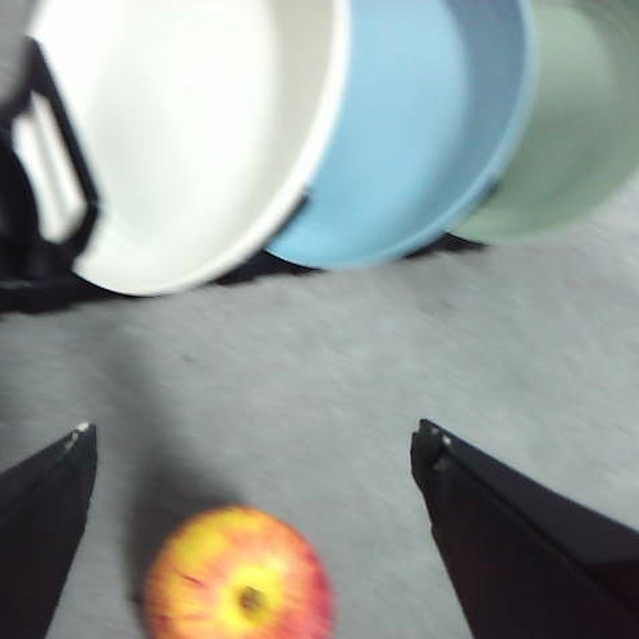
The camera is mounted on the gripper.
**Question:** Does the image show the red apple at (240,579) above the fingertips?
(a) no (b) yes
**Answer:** a

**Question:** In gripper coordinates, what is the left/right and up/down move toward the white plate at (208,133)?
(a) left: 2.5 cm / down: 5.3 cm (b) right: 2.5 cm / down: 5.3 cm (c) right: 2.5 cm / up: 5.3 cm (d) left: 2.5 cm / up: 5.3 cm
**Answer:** d

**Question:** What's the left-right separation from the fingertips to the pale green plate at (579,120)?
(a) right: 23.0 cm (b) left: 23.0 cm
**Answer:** a

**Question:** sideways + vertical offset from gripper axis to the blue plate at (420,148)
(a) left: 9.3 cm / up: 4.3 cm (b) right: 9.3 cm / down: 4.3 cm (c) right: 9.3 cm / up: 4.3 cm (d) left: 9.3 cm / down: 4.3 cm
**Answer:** c

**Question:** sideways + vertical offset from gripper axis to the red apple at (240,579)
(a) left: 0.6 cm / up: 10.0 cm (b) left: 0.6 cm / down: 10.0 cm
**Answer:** b

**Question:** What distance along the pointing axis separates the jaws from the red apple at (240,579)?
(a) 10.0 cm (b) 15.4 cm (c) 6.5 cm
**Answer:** c

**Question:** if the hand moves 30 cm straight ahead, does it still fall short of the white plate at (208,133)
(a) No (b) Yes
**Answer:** a

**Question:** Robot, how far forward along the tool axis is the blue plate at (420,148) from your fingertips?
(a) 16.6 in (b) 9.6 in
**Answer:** b

